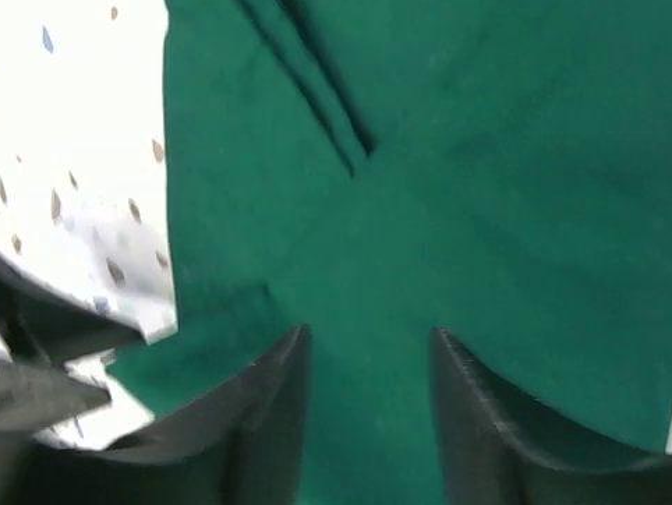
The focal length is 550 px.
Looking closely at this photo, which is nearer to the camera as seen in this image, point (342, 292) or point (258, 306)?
point (342, 292)

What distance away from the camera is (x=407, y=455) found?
249 mm

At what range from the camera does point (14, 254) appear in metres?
0.48

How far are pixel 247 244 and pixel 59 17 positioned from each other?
20.4 centimetres

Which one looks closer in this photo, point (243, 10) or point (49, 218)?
point (243, 10)

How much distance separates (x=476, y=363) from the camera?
111 mm

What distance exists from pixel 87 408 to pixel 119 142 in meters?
0.17

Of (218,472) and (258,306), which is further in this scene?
(258,306)

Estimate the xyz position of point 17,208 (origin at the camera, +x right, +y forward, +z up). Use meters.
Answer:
(-0.253, 0.454, 0.035)

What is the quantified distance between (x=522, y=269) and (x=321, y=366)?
0.11 m

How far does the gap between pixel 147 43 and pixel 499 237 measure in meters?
0.23

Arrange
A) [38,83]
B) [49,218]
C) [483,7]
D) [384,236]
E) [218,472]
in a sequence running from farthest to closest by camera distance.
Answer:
[49,218] → [38,83] → [384,236] → [483,7] → [218,472]

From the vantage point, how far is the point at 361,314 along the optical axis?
255 millimetres

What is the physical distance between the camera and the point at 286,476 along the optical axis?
10.6 cm

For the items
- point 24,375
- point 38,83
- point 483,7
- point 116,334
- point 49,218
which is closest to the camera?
point 483,7

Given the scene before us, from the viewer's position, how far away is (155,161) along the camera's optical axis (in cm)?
34.2

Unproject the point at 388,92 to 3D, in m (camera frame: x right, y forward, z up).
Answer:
(0.023, 0.236, 0.068)

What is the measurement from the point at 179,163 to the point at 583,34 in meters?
0.20

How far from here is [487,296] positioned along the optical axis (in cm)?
22.0

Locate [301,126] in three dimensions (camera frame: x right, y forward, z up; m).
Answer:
(-0.015, 0.252, 0.057)

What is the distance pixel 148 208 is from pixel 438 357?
0.28 m

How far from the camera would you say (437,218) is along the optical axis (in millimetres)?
228

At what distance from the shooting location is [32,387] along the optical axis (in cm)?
26.6
